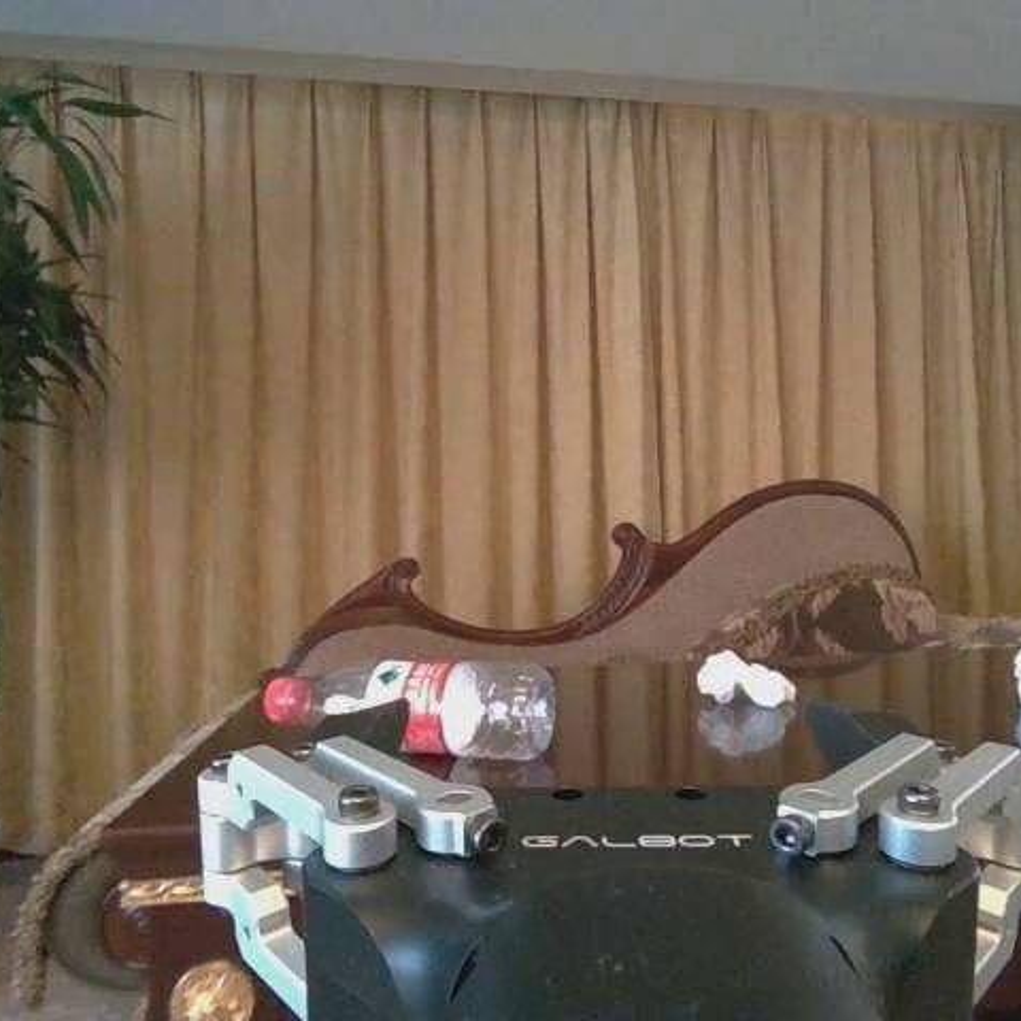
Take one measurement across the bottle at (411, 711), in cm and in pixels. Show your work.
Physical size ~ 20.3 cm
Edge pixels: (264, 711), (554, 711)
Size in the image = 554 - 264 = 290 px
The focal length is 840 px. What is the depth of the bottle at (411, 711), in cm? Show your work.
Distance from the camera = focal length * physical size / size in the image = 840 * 20.3 / 290 = 58.8 cm
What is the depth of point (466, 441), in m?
2.606
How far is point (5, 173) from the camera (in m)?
1.849
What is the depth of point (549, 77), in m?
2.538
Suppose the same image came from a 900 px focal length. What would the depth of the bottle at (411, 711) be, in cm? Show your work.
Distance from the camera = focal length * physical size / size in the image = 900 * 20.3 / 290 = 63.0 cm
